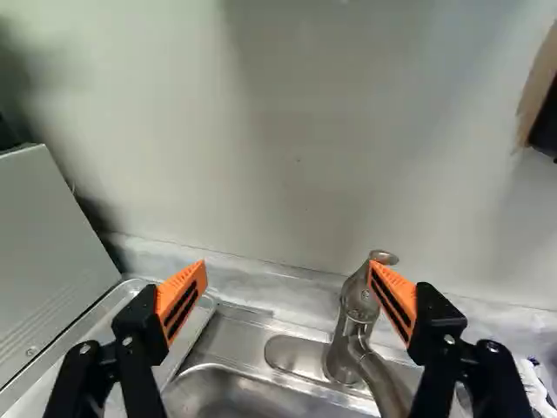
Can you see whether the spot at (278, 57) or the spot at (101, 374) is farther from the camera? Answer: The spot at (278, 57).
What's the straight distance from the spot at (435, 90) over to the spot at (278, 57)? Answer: About 17.4 cm.
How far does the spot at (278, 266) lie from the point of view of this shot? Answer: About 40.2 cm.
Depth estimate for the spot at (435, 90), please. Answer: About 21.6 cm.
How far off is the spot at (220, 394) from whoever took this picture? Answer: About 34.5 cm.
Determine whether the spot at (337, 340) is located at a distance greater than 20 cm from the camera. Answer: Yep.
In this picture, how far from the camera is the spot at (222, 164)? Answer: About 32.4 cm.
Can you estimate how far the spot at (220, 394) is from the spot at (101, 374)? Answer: About 32.8 cm.
